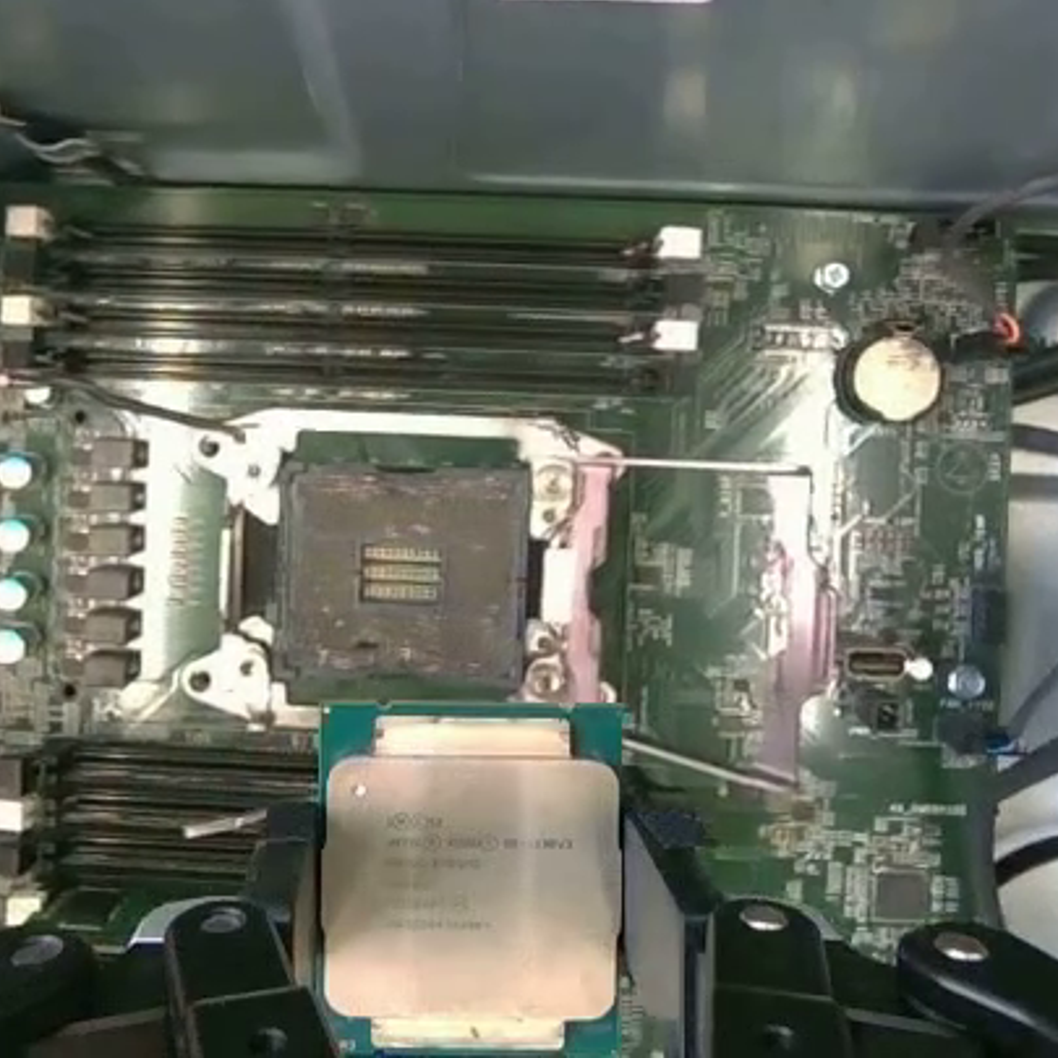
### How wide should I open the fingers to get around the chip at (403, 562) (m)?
Approx. 0.058 m.

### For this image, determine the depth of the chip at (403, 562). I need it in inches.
Approx. 9.6 in.

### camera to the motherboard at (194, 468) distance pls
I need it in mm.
Approx. 249 mm.

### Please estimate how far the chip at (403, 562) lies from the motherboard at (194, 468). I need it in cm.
Approx. 5.5 cm.

